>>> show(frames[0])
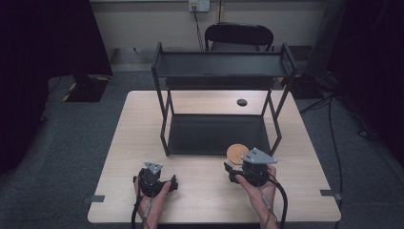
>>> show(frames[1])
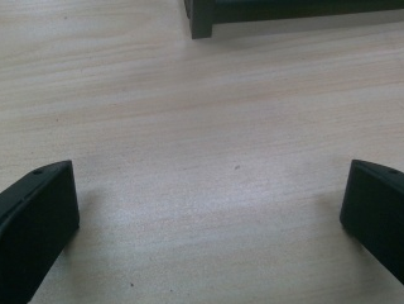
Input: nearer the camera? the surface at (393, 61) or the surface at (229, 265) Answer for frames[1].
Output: The surface at (229, 265).
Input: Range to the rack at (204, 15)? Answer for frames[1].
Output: Approx. 12.9 cm.
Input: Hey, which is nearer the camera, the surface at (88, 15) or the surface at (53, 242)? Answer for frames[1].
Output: The surface at (53, 242).
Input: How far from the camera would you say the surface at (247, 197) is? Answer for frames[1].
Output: Approx. 11.0 cm.
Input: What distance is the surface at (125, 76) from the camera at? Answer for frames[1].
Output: Approx. 12.9 cm.
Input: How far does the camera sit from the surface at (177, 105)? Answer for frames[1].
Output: Approx. 12.4 cm.
